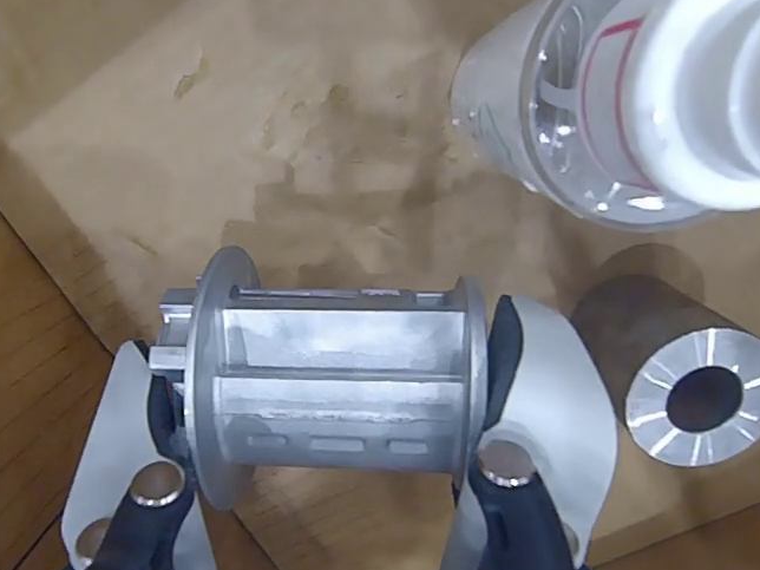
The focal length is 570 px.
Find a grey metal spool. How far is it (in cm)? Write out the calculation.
Location: (344, 351)
Opposite edges: (180, 384), (485, 345)
Apparent span = sqrt((485 - 180)**2 + (384 - 345)**2) = 307 px
True span ~ 5.3 cm
Distance = focal length * true span / apparent span = 570 * 5.3 / 307 = 9.8 cm
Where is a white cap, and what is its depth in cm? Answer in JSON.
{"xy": [672, 80], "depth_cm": 6.1}
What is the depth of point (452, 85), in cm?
16.5
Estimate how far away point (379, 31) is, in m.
0.16
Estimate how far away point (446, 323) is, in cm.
10.1
